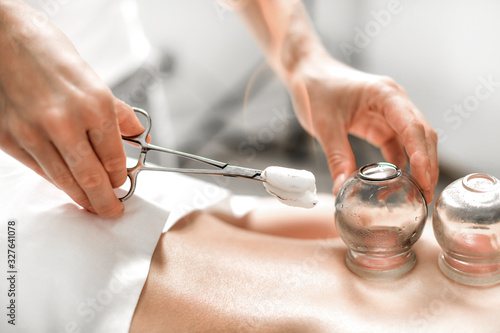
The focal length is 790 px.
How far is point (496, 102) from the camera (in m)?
0.817
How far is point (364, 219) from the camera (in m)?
0.506
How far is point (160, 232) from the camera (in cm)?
54.9
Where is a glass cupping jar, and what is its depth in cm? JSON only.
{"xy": [380, 220], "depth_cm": 50.4}
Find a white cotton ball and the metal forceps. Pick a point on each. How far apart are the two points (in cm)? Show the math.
White cotton ball: pixel (291, 186), depth: about 51.5 cm
Metal forceps: pixel (148, 147), depth: about 55.1 cm
Gap across the image: about 10.1 cm
Depth gap = 55.1 - 51.5 = 3.6 cm
Straight-line distance = sqrt(gap across the image^2 + depth gap^2) = sqrt(10.1^2 + 3.6^2) = 10.7 cm
